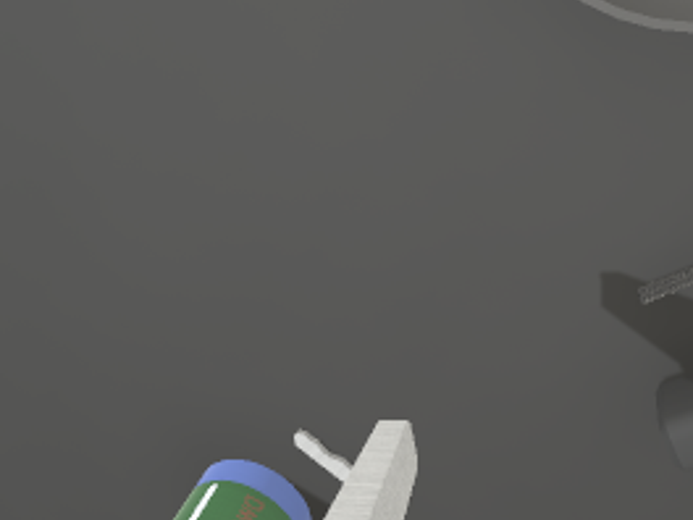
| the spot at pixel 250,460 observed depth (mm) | 344 |
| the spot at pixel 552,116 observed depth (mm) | 248 |
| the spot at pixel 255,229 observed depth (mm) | 297 |
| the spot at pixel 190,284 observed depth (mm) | 316 |
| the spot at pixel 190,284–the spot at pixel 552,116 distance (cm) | 15 |
